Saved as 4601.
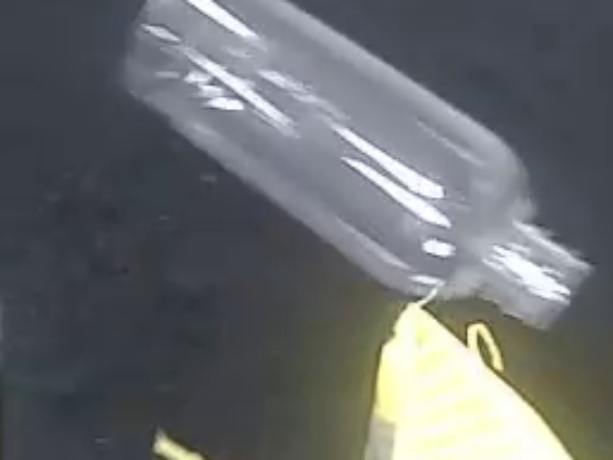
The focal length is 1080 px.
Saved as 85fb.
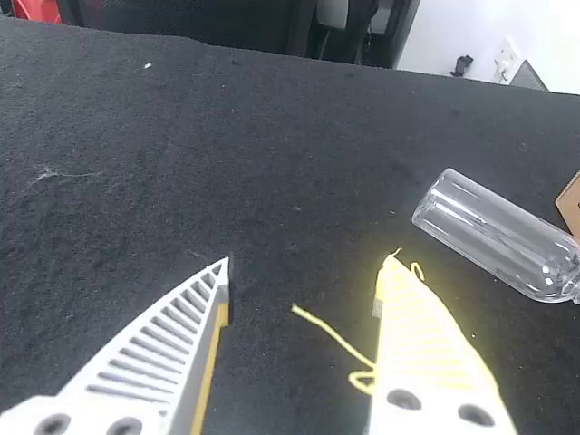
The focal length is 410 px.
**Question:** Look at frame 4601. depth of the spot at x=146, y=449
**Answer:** Maybe 8.7 in.

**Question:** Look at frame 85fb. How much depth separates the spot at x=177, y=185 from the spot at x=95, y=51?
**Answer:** About 3.8 in further away.

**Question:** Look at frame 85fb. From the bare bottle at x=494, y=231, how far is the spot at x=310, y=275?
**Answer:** 4.4 in or so.

